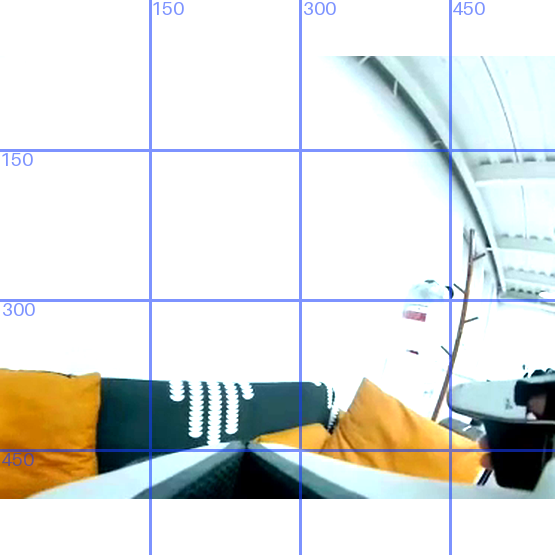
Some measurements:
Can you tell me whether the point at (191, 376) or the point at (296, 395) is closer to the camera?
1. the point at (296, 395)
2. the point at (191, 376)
2
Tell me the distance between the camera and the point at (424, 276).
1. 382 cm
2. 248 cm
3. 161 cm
3
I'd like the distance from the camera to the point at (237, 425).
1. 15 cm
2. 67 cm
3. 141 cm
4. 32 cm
2
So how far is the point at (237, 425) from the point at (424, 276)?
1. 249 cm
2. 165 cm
2
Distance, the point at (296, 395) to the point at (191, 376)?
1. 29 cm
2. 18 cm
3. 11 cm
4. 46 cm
4
